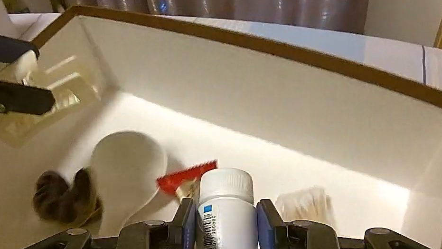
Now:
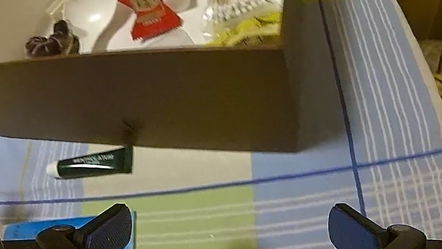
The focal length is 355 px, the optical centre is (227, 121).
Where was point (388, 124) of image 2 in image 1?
out of view
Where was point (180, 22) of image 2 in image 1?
out of view
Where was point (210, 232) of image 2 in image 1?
out of view
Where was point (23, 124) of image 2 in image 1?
out of view
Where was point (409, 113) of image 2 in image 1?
out of view
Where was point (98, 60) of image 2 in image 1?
out of view
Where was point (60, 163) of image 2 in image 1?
out of view
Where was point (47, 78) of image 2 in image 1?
out of view
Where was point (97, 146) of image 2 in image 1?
out of view
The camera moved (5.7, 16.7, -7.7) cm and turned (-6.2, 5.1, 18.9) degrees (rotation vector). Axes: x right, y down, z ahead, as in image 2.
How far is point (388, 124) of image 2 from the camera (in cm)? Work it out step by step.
Same point in image 1: out of view, so can't triangulate
Estimated depth ~ 25.1 cm
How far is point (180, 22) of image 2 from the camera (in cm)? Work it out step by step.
Same point in image 1: out of view, so can't triangulate
Estimated depth ~ 34.7 cm
